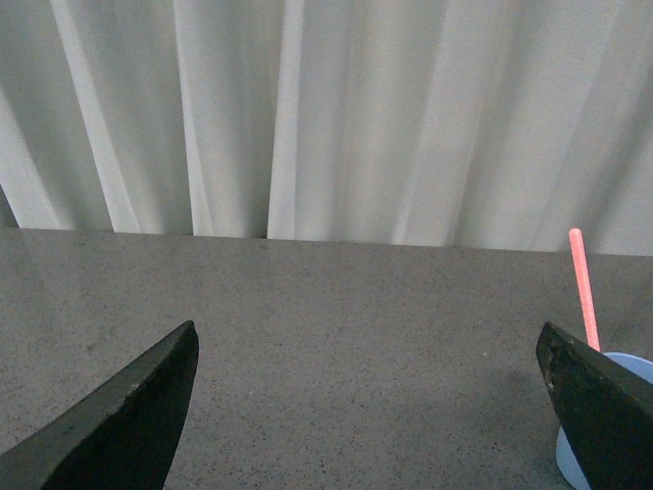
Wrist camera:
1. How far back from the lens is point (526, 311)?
20.9 inches
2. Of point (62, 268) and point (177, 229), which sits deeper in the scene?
point (177, 229)
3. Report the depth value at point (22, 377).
16.2 inches
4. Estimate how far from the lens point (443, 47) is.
19.4 inches
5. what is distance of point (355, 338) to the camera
18.8 inches
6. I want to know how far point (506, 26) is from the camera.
19.4 inches
